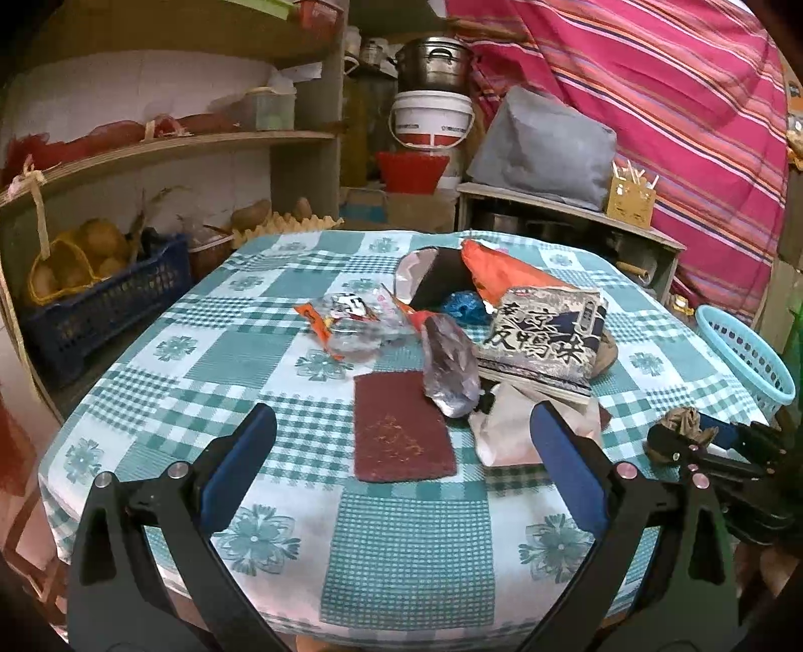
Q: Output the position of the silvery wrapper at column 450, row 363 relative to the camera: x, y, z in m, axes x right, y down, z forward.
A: (0.029, 0.027, 0.183)
